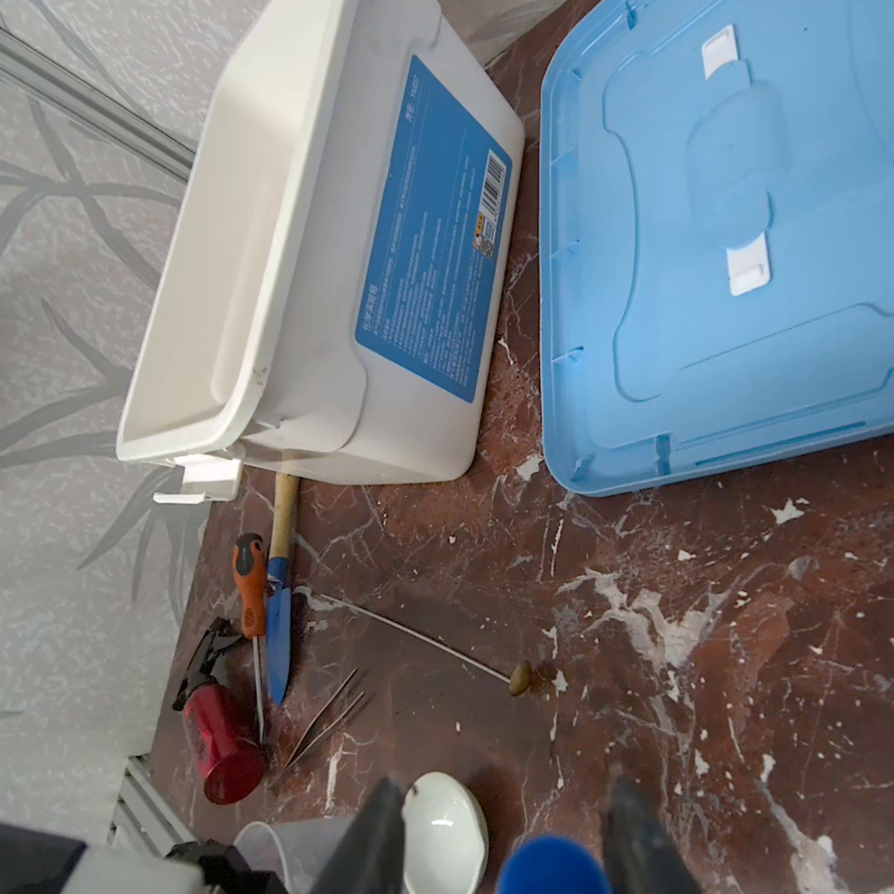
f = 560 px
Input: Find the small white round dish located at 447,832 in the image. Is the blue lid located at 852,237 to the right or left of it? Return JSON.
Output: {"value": "right"}
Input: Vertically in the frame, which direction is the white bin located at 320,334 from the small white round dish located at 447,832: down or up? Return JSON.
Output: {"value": "up"}
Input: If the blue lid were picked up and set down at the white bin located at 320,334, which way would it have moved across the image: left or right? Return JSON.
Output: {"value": "left"}
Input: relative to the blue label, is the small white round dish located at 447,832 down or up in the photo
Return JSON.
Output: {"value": "down"}
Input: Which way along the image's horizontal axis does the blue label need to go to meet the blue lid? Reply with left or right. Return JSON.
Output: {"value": "right"}
